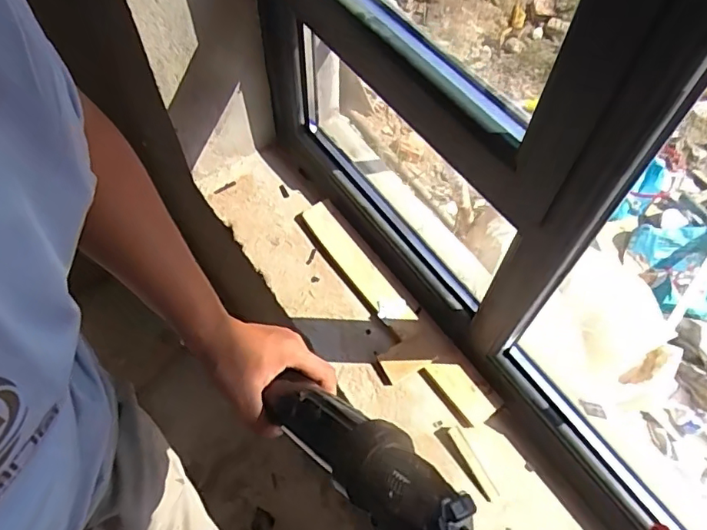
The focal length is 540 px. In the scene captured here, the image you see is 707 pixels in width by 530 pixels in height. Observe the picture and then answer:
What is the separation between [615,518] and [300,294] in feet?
2.119

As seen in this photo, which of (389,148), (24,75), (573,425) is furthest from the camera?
(389,148)

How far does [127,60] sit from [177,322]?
57.8 cm

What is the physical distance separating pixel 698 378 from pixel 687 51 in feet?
5.158

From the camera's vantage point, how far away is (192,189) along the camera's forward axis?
45.07 inches

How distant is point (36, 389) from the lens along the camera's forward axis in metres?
0.253

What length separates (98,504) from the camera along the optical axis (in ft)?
1.834

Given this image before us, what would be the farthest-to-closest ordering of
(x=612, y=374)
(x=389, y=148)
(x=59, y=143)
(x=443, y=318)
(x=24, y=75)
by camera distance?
(x=389, y=148)
(x=612, y=374)
(x=443, y=318)
(x=59, y=143)
(x=24, y=75)

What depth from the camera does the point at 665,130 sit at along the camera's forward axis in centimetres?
50.1

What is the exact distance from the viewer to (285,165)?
1204 millimetres

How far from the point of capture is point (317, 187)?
45.63 inches

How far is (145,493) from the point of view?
590 mm

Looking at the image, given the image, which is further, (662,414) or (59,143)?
(662,414)

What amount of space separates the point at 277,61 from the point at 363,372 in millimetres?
616

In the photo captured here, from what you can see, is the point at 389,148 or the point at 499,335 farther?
the point at 389,148

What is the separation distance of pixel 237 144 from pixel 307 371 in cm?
77.5

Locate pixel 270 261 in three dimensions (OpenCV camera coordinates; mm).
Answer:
(-167, -7, 1084)

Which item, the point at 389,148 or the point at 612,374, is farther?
the point at 389,148

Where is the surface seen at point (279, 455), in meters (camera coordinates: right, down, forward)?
(-0.217, 0.557, 1.573)

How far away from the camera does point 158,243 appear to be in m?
0.486

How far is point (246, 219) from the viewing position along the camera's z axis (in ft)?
3.708

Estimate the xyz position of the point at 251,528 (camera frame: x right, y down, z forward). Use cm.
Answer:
(-28.4, 73.3, 149.7)

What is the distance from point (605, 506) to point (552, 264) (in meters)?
0.430
